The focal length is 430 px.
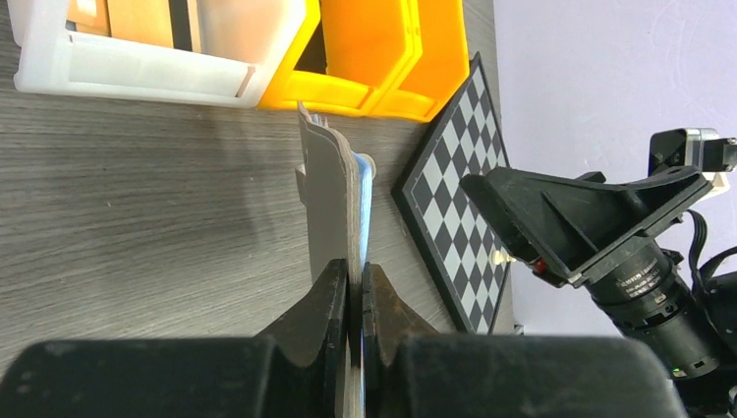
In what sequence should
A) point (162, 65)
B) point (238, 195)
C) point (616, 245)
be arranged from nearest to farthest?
1. point (162, 65)
2. point (616, 245)
3. point (238, 195)

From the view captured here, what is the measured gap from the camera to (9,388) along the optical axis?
0.031 metres

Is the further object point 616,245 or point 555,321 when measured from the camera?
point 555,321

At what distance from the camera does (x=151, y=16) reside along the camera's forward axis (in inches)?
9.20

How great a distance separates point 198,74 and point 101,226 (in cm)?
9.2

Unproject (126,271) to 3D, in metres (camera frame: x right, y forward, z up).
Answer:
(-0.129, 0.221, -0.033)

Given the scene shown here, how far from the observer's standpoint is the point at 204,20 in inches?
10.30

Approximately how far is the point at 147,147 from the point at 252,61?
0.076m

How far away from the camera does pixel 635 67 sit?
67.2 cm

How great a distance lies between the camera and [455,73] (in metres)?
0.431

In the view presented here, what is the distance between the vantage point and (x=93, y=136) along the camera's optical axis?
0.692 feet

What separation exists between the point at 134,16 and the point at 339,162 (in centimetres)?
17.4

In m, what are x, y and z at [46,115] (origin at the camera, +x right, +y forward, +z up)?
(-0.151, 0.195, 0.044)

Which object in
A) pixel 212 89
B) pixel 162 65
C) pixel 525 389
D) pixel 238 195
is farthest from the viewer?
pixel 238 195

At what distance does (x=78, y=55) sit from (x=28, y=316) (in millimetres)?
117

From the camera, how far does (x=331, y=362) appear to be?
0.082 m

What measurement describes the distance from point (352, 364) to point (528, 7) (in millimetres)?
794

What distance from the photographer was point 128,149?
22.5 centimetres

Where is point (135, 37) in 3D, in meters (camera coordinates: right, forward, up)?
(-0.125, 0.225, 0.092)

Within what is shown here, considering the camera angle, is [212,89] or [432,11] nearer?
[212,89]

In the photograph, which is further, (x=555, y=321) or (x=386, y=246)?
(x=555, y=321)

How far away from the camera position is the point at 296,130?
332 millimetres
